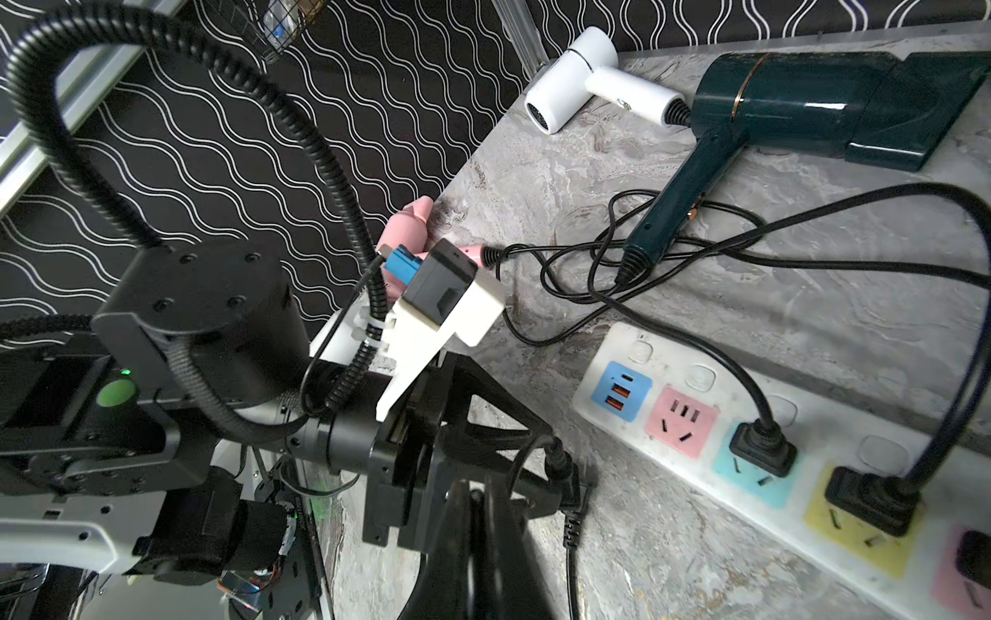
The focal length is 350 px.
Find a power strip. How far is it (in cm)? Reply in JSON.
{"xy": [641, 405], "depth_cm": 24.5}
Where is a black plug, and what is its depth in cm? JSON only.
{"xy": [758, 444], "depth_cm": 18.3}
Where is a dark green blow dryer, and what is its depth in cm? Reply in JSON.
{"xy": [868, 108], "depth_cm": 23.8}
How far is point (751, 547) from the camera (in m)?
0.20
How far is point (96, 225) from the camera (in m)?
0.44
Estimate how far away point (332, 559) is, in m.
0.37
